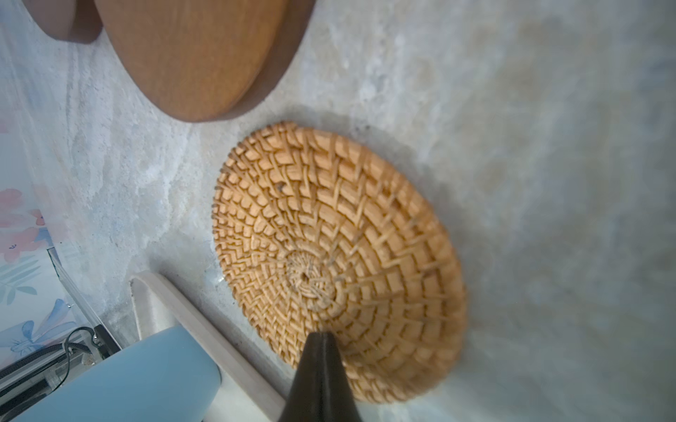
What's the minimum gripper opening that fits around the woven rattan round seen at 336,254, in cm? Just about 9.9 centimeters.
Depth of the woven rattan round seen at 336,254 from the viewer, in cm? The woven rattan round seen at 336,254 sits about 7.8 centimeters away.
